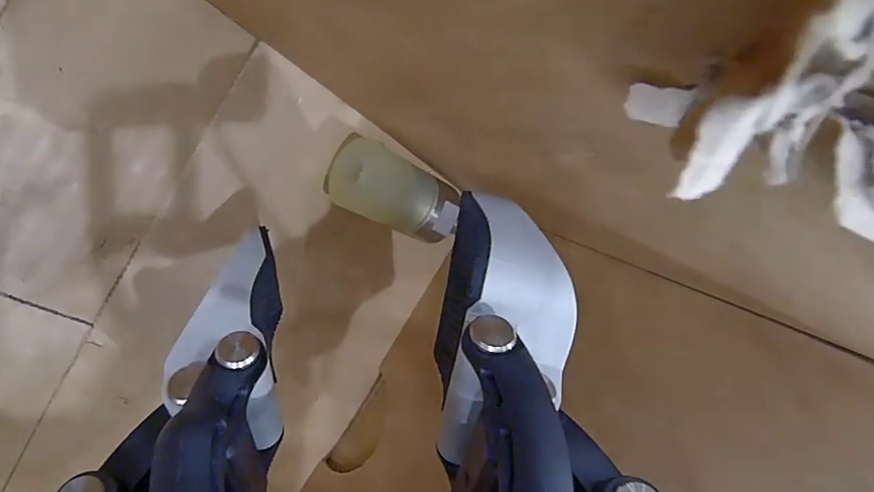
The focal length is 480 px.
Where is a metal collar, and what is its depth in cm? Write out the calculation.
Position in the image: (385, 198)
Endpoints: (379, 224), (407, 160)
Span in the image = sqrt((407 - 379)^2 + (224 - 160)^2) = 70 px
Physical span: about 2.4 cm
Distance = focal length * physical span / span in the image = 480 * 2.4 / 70 = 16.5 cm
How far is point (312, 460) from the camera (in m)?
0.214
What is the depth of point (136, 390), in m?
0.172
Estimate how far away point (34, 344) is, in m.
0.154
